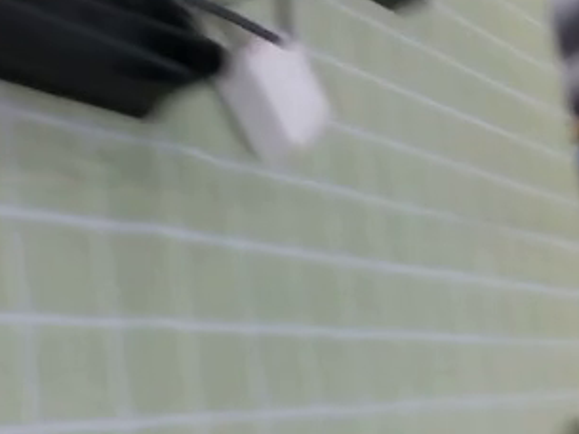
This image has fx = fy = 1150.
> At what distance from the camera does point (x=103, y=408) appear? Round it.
17 in
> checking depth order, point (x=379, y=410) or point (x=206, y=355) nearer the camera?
point (x=206, y=355)
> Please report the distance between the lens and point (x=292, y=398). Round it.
22 in
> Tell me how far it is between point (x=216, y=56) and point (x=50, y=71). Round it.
3 in
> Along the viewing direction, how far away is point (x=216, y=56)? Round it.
20 in
